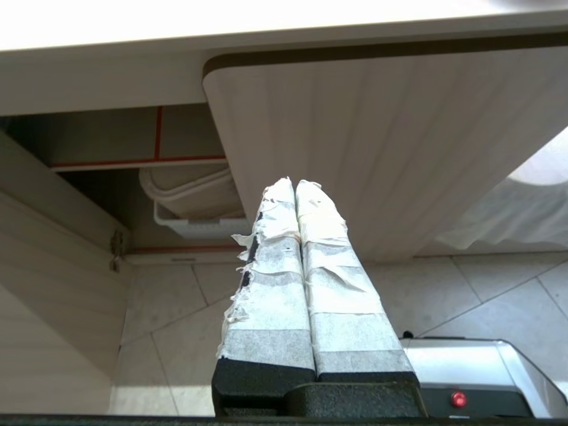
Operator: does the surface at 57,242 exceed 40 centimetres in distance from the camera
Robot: Yes
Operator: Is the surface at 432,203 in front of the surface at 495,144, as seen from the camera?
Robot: No
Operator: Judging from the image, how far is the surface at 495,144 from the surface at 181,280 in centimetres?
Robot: About 92.9 centimetres, straight-line.
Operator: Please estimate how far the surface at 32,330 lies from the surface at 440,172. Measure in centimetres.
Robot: I get 75.9 centimetres.
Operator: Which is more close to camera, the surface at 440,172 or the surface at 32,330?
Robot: Should be the surface at 440,172.
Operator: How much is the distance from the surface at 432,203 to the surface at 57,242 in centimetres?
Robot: The distance is about 73.4 centimetres.
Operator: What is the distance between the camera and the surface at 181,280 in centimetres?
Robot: Close to 116.3 centimetres.
